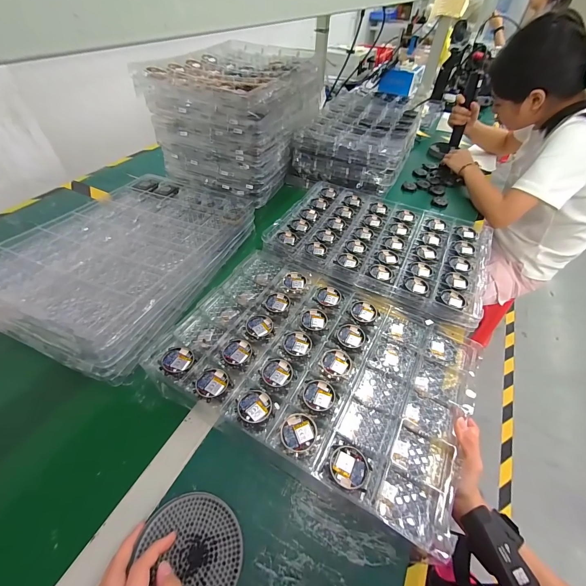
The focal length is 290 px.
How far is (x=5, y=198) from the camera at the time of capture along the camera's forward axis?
3.870ft

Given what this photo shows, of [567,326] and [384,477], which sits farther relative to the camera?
[567,326]

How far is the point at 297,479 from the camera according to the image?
1.195 ft

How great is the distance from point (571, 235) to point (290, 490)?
103.4cm

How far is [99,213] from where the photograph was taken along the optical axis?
0.607 meters

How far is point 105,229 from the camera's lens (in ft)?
1.899

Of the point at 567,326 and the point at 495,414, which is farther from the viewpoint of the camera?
the point at 567,326

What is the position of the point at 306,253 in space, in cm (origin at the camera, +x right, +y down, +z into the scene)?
(2.8, -8.1, 59.9)

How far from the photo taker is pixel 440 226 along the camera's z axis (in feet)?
2.220

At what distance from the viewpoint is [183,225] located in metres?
0.593

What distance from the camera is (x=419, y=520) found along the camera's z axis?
12.58 inches

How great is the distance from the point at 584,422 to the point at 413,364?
161.0cm

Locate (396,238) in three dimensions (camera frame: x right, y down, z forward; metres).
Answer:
(0.232, -0.123, 0.649)

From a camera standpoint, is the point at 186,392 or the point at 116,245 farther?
the point at 116,245

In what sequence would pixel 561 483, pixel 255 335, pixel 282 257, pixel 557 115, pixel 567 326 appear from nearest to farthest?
pixel 255 335
pixel 282 257
pixel 557 115
pixel 561 483
pixel 567 326

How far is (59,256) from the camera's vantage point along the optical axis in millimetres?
504

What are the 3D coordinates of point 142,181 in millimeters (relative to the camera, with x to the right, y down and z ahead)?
(-364, -268, 702)

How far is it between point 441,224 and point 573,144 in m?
0.337

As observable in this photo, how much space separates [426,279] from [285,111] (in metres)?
0.532

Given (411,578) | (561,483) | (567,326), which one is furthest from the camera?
(567,326)

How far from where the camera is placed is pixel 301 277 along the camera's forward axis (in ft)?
1.811

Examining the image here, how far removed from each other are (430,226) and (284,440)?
22.70 inches

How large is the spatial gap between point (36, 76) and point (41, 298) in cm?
120.3
